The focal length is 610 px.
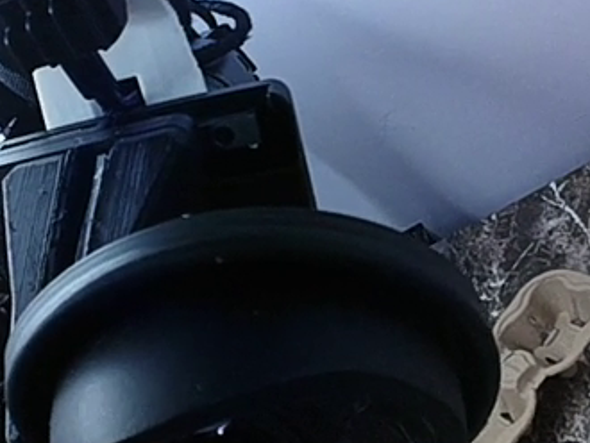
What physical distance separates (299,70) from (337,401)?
26.32 inches

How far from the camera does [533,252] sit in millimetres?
641

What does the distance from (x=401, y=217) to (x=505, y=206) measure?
143 millimetres

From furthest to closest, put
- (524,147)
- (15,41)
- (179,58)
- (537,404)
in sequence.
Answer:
(524,147)
(537,404)
(179,58)
(15,41)

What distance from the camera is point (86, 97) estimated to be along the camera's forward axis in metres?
0.165

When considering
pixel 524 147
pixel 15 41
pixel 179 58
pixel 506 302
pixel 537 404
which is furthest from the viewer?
pixel 524 147

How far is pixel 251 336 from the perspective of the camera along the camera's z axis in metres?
0.081

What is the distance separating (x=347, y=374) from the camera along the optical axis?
0.261 ft

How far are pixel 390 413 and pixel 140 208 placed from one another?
0.244ft

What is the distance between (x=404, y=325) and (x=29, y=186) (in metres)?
0.107

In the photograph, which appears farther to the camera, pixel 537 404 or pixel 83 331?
pixel 537 404

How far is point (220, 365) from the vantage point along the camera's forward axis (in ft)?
0.260

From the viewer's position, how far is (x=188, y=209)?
152 mm

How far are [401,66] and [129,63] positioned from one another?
1.877ft

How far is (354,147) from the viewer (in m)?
0.776

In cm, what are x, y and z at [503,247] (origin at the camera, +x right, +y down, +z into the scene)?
(24.1, 3.2, 68.2)

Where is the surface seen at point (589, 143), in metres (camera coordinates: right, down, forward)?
(0.378, -0.096, 0.722)

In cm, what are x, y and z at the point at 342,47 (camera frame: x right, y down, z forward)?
(5.6, -20.4, 69.7)

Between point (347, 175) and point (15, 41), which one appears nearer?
point (15, 41)

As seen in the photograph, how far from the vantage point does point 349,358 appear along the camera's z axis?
0.080 m

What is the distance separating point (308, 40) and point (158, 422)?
665mm

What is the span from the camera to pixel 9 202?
146mm

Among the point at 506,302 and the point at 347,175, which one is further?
the point at 347,175
